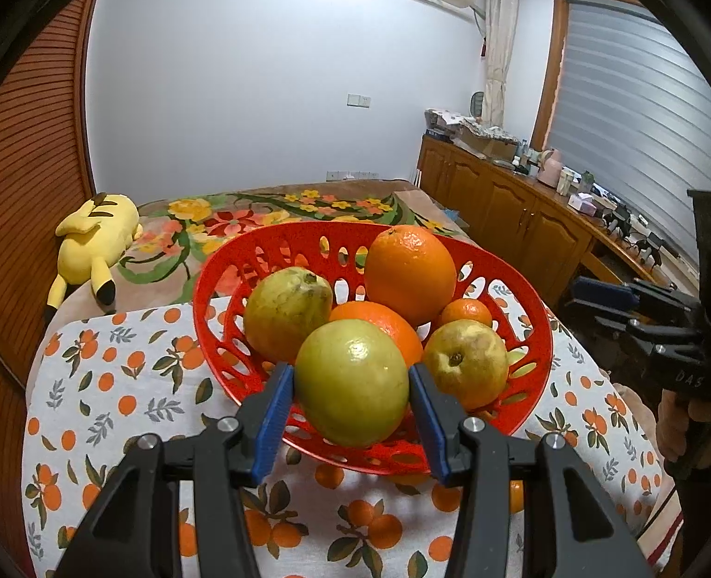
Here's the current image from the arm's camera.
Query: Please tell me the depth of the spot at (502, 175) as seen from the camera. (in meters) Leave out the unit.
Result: 1.417
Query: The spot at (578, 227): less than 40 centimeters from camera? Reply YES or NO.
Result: NO.
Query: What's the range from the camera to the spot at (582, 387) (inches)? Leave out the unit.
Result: 10.1
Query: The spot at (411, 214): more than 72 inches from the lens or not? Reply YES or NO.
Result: NO.
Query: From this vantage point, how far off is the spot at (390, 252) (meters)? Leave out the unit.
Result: 0.216
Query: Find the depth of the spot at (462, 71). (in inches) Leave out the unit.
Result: 67.2
